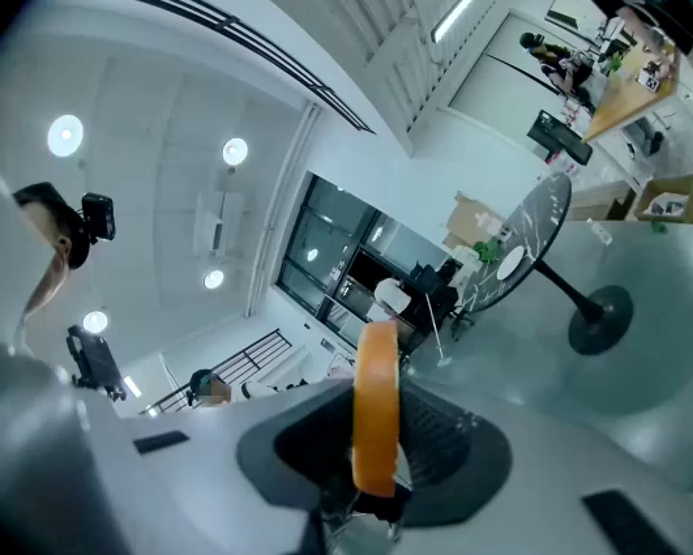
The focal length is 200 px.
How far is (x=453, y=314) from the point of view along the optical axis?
2318 mm

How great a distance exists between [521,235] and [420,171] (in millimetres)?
2866

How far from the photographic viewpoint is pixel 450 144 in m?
2.514

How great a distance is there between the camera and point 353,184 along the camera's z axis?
3.553 meters

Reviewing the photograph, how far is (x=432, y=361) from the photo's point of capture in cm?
250.8

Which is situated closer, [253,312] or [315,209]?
[315,209]

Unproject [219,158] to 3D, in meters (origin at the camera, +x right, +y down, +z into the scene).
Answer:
(-2.425, -2.209, 3.149)

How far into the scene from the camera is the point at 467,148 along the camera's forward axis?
94.29 inches

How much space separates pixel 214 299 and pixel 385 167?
511.9 cm

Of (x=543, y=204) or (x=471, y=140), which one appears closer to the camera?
(x=543, y=204)

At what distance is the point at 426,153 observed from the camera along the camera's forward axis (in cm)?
275.0

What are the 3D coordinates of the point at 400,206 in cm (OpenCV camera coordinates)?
(89.8, -121.8, 320.0)

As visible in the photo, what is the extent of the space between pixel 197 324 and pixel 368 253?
474.5cm

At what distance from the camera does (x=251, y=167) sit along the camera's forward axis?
370.8 cm

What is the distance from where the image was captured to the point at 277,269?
516.4 centimetres

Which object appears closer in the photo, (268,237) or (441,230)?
(441,230)

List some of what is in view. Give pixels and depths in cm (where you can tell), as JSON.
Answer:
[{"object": "bread", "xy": [377, 400]}, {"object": "plate", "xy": [513, 261], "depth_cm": 50.1}]

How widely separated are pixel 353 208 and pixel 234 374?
4.498m
